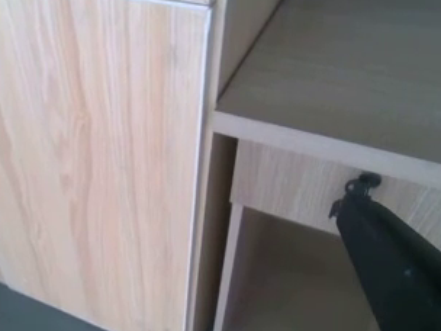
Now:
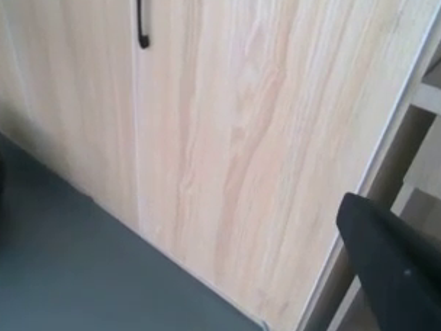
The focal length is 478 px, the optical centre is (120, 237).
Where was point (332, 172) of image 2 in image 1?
[165, 202]
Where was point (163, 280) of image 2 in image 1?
[45, 330]
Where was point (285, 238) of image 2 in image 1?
[144, 271]
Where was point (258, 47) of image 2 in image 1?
[56, 94]
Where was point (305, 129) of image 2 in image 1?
[127, 168]
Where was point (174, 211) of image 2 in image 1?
[34, 261]
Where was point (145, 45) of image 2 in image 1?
out of view
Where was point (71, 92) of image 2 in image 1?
out of view
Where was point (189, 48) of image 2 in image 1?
out of view
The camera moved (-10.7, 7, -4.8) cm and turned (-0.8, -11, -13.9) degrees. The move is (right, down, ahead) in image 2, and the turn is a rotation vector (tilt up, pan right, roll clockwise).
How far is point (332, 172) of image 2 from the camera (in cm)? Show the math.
Same point in image 1: (165, 202)
Lens distortion: small
With the camera's turn undone = (165, 202) rotated by (0.8, 11, 13.9) degrees = (268, 218)
Disparity in x = 268 - 332 = -64 px
Pixels from centre = 268 - 120 = 148 px
Depth = (focal length · move right - pixels from centre · move ahead) / disparity = (478 · (-10.7) - 148 · (-4.8)) / (-64) = (-5114.6 - (-710.4)) / (-64) = -4404.2 / (-64) = 68.8 cm
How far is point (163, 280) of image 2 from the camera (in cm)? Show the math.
Same point in image 1: (45, 330)
Lens distortion: small
With the camera's turn undone = (45, 330) rotated by (0.8, 11, 13.9) degrees = (118, 312)
Disparity in x = 118 - 163 = -45 px
Pixels from centre = 118 - 120 = -2 px
Depth = (focal length · move right - pixels from centre · move ahead) / disparity = (478 · (-10.7) - (-2) · (-4.8)) / (-45) = (-5114.6 - 9.6) / (-45) = -5124.2 / (-45) = 113.9 cm
